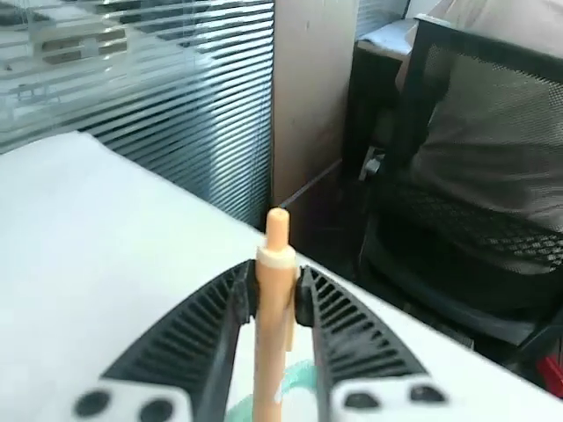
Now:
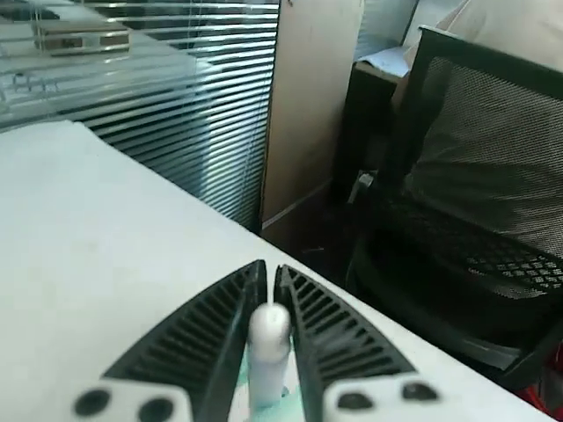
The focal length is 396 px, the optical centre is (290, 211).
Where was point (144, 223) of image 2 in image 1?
[156, 232]
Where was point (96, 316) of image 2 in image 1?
[117, 329]
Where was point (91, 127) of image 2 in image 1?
[98, 135]
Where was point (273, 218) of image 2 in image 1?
[285, 201]
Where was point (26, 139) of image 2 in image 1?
[37, 153]
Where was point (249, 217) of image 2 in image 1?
[261, 202]
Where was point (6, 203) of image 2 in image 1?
[24, 221]
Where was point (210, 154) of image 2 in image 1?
[218, 146]
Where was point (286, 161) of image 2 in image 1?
[293, 147]
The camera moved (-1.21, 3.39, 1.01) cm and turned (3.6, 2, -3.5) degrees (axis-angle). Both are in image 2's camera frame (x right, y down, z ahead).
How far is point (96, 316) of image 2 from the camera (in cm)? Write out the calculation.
In image 1: (117, 329)
Lens distortion: small
Without the rotation = (117, 329) rotated by (-3.6, -2, 3.5) degrees = (89, 347)
Disparity in y = 347 - 316 = 31 px
Pixels from centre = 347 - 211 = 136 px
Depth = (focal length × move down - pixels from centre × move ahead) / disparity = (396 × 3.39 - 136 × 1.01) / 31 = (1342.44 - 137.36) / 31 = 1205.08 / 31 = 38.9 cm
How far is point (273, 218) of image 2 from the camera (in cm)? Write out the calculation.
In image 1: (285, 201)
Lens distortion: small
Without the rotation = (285, 201) rotated by (-3.6, -2, 3.5) degrees = (271, 225)
Disparity in y = 225 - 218 = 7 px, too small to triangulate
Estimated depth ≈ 137.3 cm
